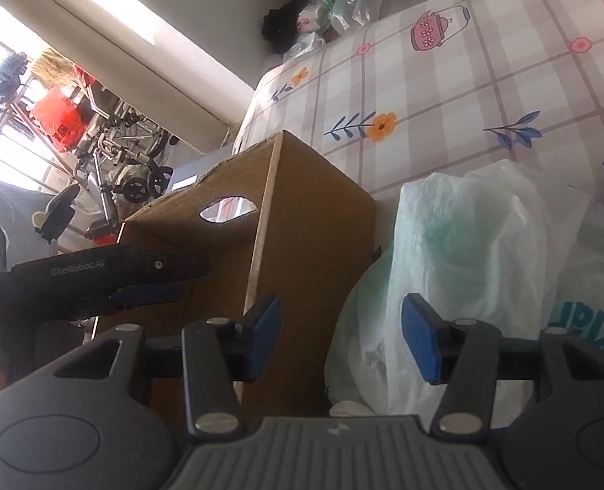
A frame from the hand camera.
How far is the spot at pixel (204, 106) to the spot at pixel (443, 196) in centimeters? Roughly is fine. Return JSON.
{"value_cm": 172}
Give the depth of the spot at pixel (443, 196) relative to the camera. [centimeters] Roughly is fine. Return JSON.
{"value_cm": 20}
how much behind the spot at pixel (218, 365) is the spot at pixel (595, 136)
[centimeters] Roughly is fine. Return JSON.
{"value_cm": 16}
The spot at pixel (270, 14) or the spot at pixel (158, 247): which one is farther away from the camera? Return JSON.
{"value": "spot at pixel (270, 14)"}
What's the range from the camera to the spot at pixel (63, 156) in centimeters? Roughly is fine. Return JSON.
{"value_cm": 221}
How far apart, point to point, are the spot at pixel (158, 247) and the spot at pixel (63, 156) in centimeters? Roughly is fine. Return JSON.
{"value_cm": 223}
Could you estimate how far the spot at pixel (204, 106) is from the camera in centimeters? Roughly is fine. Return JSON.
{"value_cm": 173}
